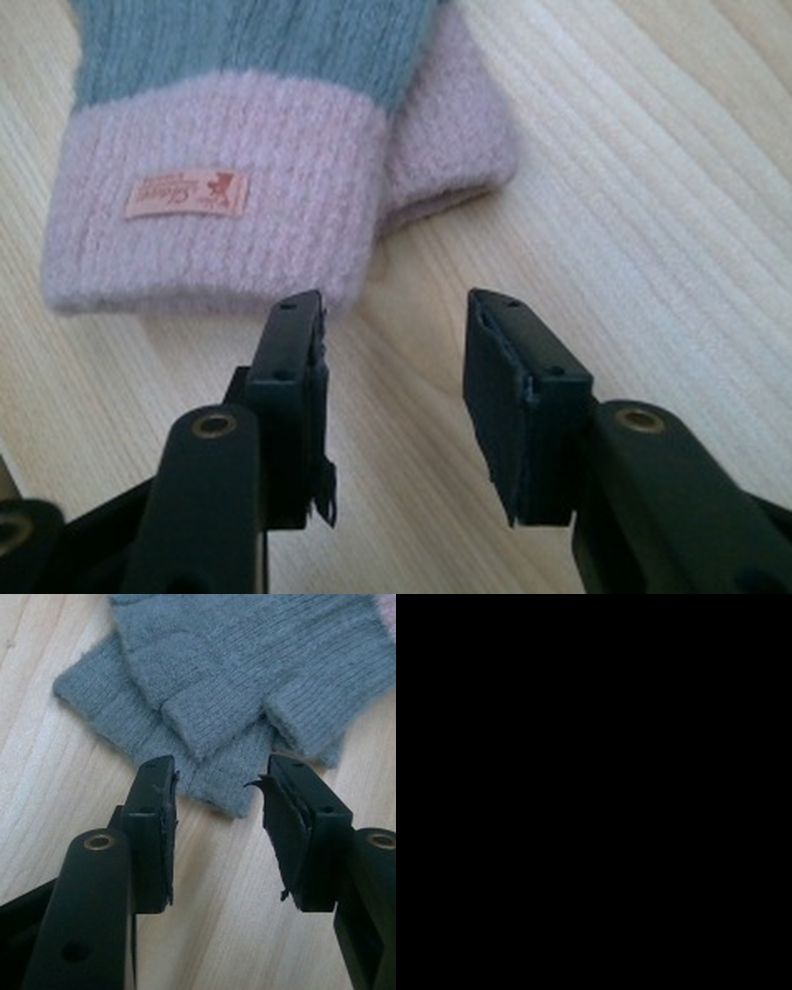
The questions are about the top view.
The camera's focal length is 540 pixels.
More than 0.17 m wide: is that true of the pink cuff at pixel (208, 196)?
No
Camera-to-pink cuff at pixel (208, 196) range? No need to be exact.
It's about 0.12 m away.
